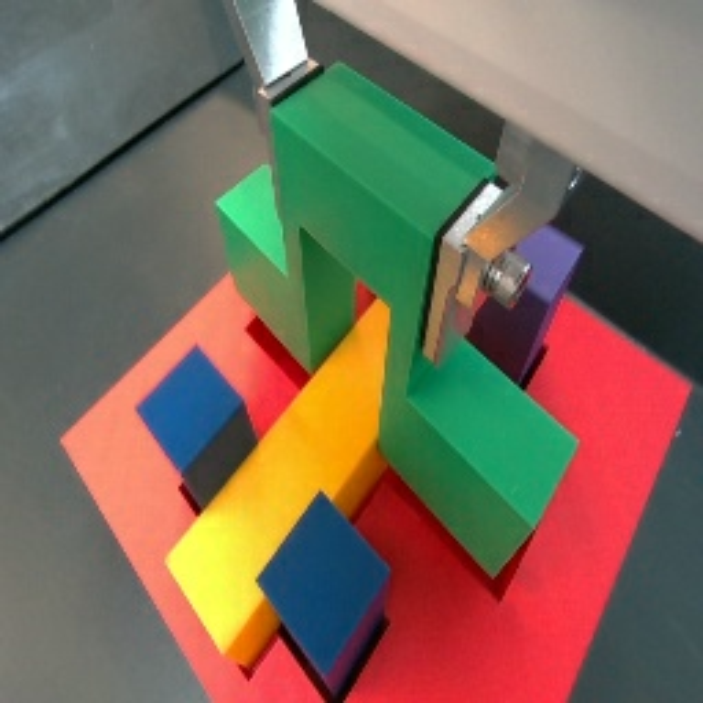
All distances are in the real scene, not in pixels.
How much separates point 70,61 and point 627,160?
0.466 m

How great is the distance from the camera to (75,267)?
1.133 ft

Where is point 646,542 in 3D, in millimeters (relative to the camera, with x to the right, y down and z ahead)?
(170, 80, 238)

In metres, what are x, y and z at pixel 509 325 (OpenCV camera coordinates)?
(0.077, -0.009, 0.198)

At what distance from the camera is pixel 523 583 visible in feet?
0.590

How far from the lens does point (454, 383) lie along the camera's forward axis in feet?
0.495

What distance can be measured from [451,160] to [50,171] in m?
0.397

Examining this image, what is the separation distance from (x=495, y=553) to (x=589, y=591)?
2.30 inches

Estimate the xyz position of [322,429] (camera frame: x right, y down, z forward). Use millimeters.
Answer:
(-9, 25, 184)

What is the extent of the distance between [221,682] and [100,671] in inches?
3.80

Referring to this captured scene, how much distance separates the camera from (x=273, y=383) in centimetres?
22.8

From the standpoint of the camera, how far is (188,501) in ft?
0.690

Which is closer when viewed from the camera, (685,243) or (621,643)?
(621,643)

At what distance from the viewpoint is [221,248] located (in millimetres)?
348

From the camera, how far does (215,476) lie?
0.170m

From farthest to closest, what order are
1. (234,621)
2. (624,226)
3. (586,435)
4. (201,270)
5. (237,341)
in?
(201,270) → (624,226) → (237,341) → (586,435) → (234,621)

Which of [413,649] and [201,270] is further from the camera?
[201,270]

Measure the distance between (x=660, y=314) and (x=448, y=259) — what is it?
251 mm

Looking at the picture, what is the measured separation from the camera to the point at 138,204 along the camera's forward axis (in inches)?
14.76

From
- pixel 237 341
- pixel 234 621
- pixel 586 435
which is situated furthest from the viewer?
pixel 237 341

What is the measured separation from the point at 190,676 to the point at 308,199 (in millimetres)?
193

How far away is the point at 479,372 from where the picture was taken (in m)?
0.153

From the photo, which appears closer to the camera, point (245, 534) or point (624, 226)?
point (245, 534)
